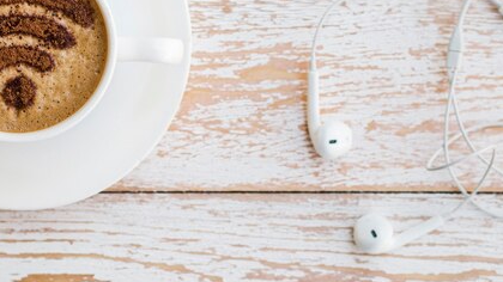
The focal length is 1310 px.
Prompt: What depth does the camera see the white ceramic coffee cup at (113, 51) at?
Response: 515 millimeters or so.

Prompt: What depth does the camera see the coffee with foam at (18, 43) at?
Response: 527 millimeters or so.

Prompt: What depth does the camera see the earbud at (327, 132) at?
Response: 559 millimeters or so.

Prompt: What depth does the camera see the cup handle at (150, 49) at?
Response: 506 millimeters or so.

